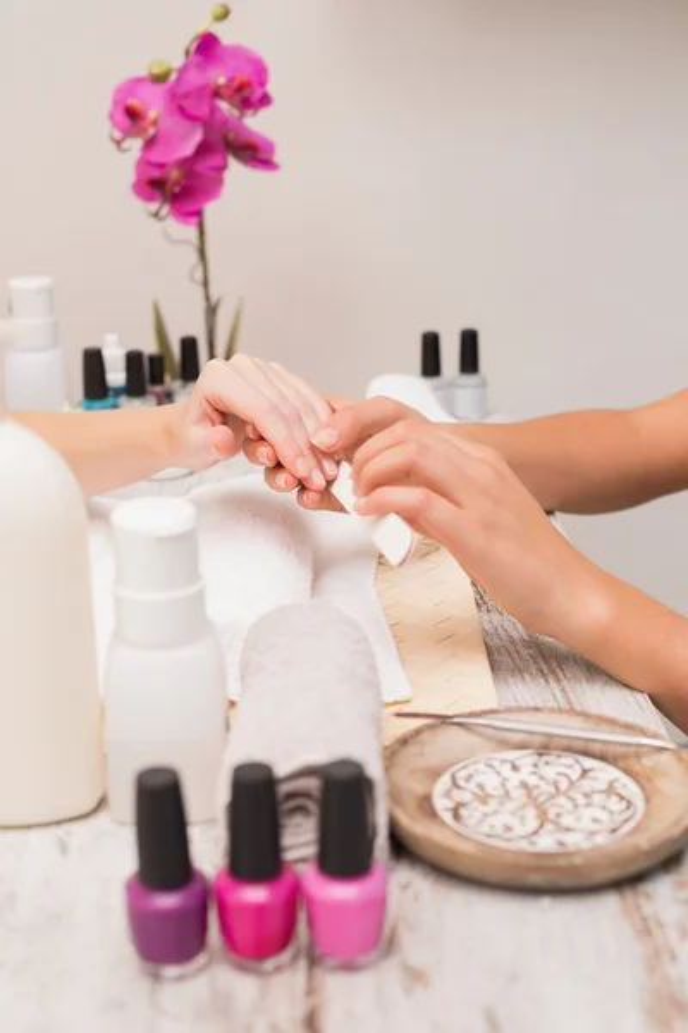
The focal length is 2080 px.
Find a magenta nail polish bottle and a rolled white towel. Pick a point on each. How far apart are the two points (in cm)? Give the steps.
Magenta nail polish bottle: pixel (257, 877), depth ~ 82.3 cm
Rolled white towel: pixel (308, 717), depth ~ 88.7 cm
Offset across the image ~ 6.0 cm
Depth offset = 88.7 - 82.3 = 6.4 cm
Distance = sqrt(offset across the image**2 + depth offset**2) = sqrt(6.0**2 + 6.4**2) = 8.8 cm
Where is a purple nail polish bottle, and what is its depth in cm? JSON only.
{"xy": [165, 882], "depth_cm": 81.9}
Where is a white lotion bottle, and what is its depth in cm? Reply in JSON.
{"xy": [164, 660], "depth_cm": 90.4}
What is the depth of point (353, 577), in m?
1.240
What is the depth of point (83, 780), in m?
0.944
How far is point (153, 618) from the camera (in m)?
0.900
